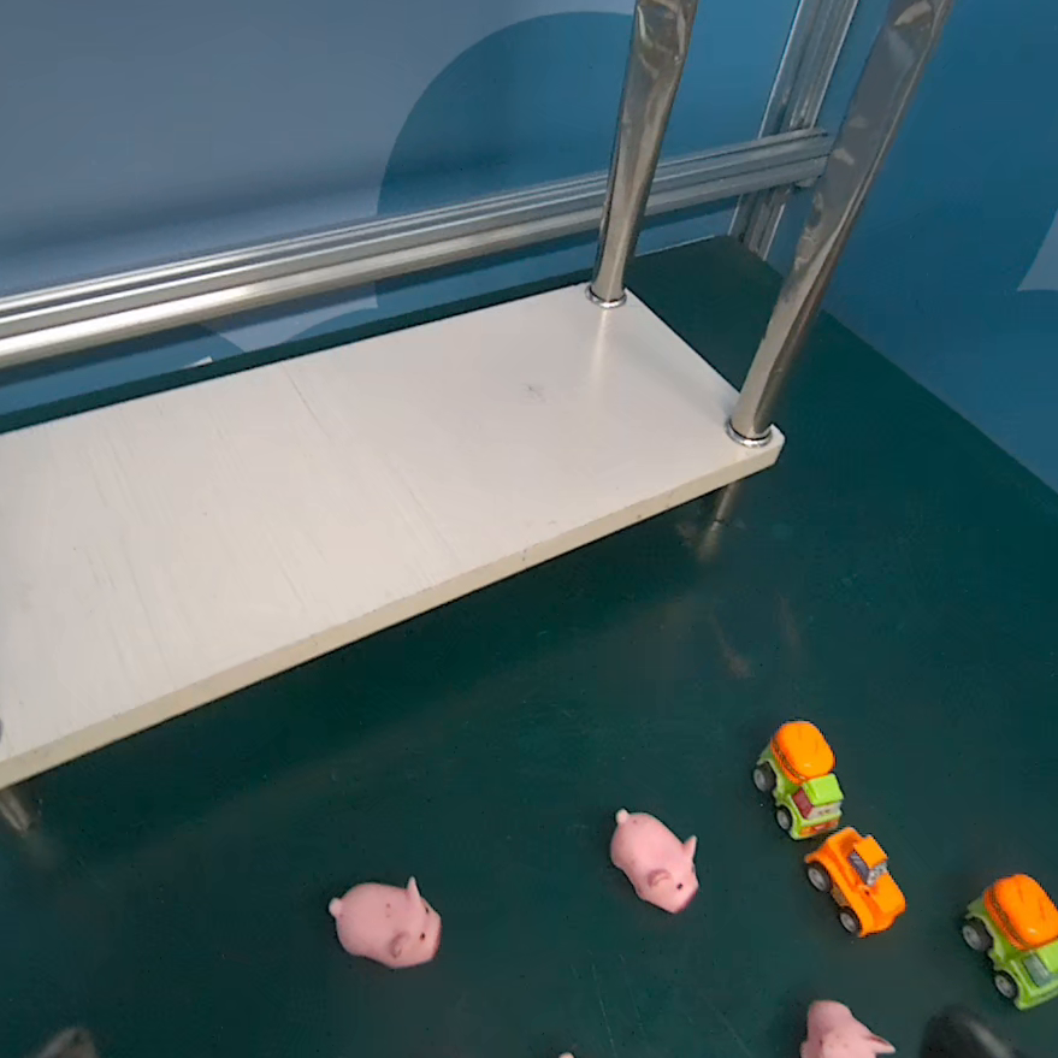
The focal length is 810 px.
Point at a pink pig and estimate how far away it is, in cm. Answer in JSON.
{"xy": [388, 924], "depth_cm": 35.5}
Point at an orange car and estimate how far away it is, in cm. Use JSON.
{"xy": [852, 880], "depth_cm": 39.5}
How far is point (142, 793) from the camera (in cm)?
40.2
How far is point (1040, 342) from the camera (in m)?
0.640
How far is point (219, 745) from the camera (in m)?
0.422
